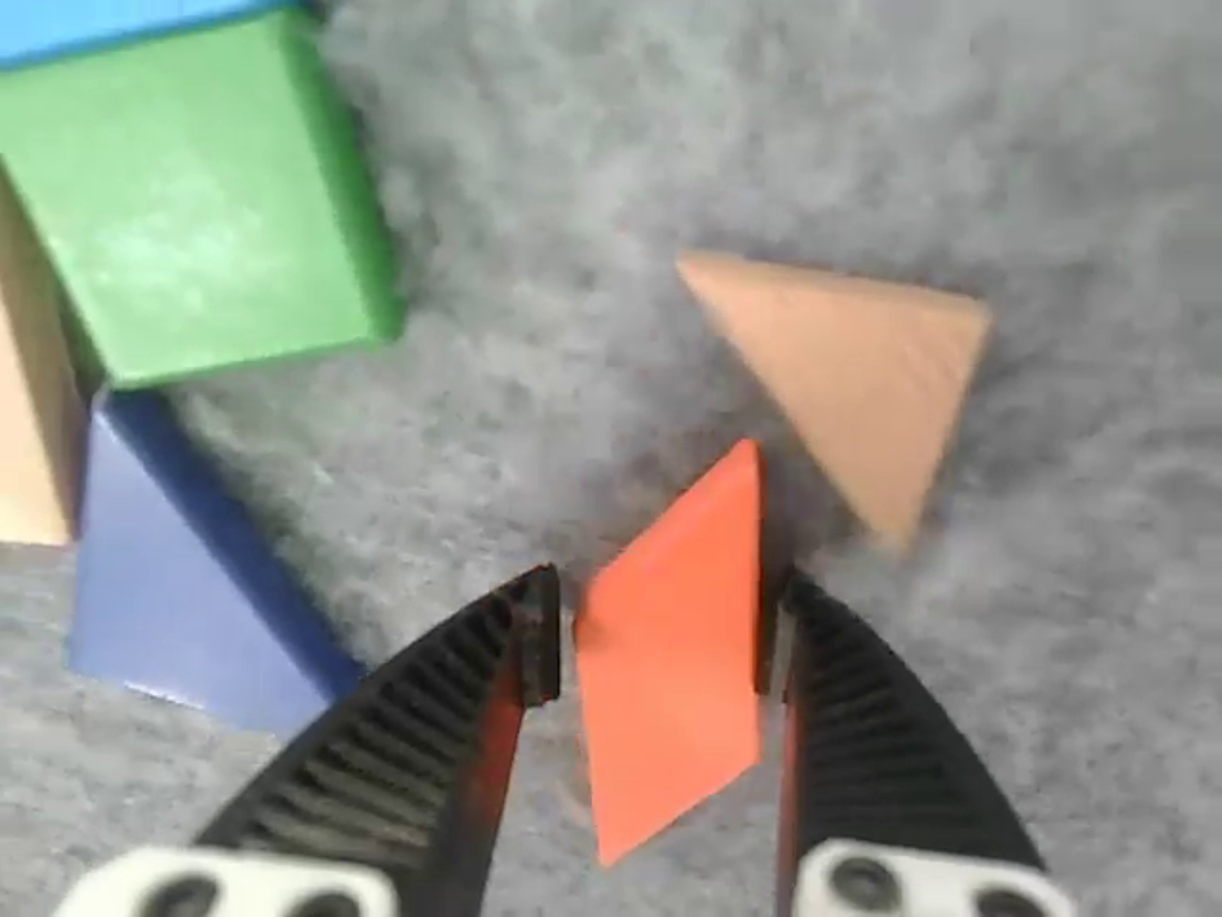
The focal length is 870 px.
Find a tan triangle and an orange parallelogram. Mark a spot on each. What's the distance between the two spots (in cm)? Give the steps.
Tan triangle: at (850, 373), depth ≈ 9.8 cm
Orange parallelogram: at (673, 660), depth ≈ 11.2 cm
Offset in the image plane ≈ 4.1 cm
Depth offset = 11.2 − 9.8 = 1.4 cm
Straight-line distance = √(offset in the image plane² + depth offset²) = √(4.1² + 1.4²) = 4.3 cm
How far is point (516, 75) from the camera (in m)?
0.09
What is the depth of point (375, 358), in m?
0.11
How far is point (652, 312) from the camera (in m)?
0.10
